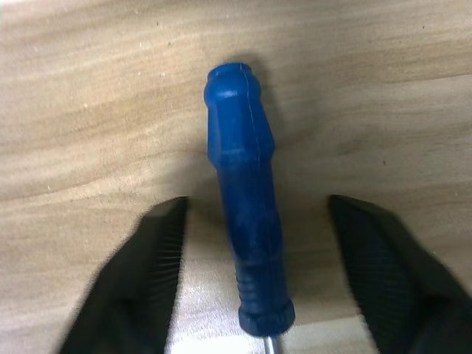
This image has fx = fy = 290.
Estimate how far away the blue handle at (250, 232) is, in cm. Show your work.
Physical size ≈ 8.9 cm
Opposite edges: (230, 63), (263, 337)
Size in the image = sqrt((263 - 230)^2 + (337 - 63)^2) = 276 px
Depth = focal length * physical size / size in the image = 290 * 8.9 / 276 = 9.4 cm
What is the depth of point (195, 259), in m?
0.106
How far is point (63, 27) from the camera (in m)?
0.112
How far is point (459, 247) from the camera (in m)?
0.100
